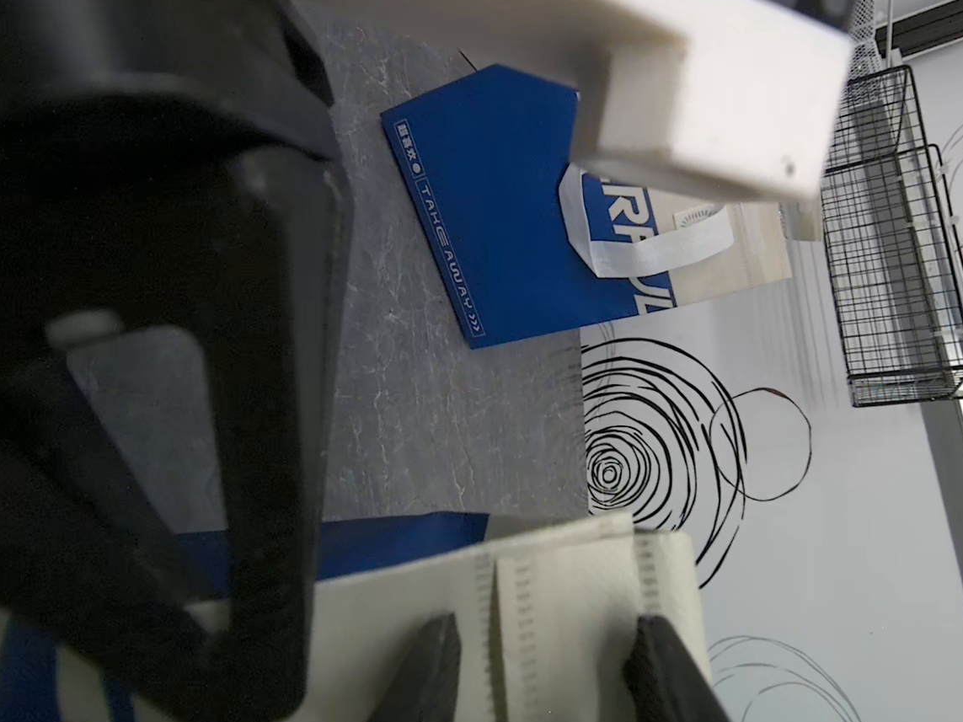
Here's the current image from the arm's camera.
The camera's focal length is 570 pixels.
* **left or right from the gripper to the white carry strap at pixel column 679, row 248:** right
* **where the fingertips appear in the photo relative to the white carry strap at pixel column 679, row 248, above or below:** below
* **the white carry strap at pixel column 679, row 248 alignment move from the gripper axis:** right 3.4 inches / down 1.7 inches
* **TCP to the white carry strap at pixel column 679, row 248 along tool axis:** 12.2 inches
